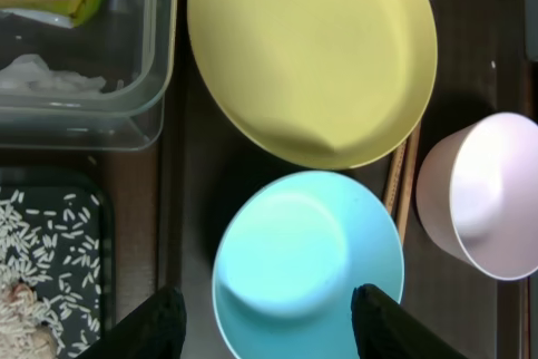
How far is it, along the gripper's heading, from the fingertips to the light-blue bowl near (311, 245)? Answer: ~13.2 cm
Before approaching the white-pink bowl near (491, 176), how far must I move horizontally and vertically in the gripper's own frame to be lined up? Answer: 19.1 cm to the right, then 6.2 cm down
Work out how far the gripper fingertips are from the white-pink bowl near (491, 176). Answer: ~28.4 cm
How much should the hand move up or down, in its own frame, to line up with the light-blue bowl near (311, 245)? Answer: 8.1 cm down
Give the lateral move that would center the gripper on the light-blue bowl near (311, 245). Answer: 3.2 cm to the right
